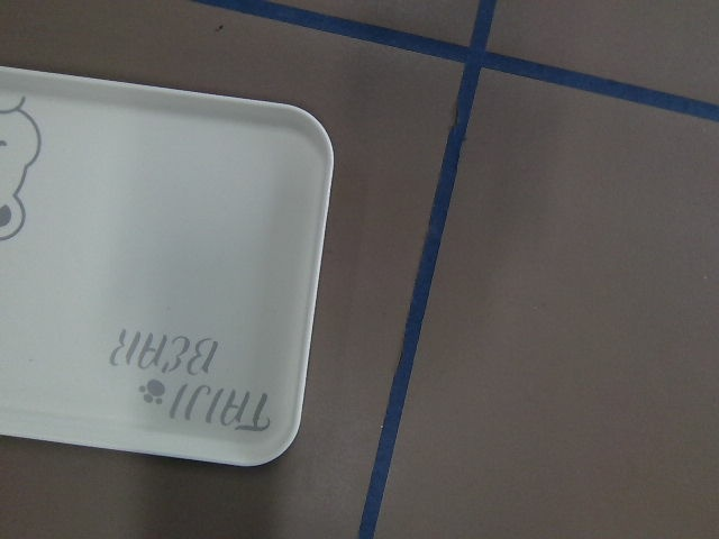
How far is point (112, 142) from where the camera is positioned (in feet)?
1.059

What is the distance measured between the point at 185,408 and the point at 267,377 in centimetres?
5.6

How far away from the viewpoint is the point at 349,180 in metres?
0.327

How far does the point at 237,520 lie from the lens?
0.336 m

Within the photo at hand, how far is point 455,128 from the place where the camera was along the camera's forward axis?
32.8 cm

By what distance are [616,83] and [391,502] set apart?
0.304m

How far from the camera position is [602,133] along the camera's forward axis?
329 millimetres

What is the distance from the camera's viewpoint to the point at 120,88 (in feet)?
1.045

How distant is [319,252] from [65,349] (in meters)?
0.172

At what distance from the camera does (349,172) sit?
1.073ft

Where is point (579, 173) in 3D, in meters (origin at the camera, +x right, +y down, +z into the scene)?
(0.139, -0.060, 0.330)

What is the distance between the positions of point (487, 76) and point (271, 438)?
0.267 metres

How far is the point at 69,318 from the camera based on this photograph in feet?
1.074

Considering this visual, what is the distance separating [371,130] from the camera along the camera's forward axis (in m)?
0.326

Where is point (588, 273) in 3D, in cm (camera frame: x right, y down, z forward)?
(14.6, 0.4, 33.3)

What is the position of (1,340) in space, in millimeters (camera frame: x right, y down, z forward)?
(-227, 46, 327)

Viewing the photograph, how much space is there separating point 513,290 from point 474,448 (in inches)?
4.17

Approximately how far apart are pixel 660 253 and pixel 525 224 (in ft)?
0.294

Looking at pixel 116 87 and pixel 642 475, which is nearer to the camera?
pixel 116 87
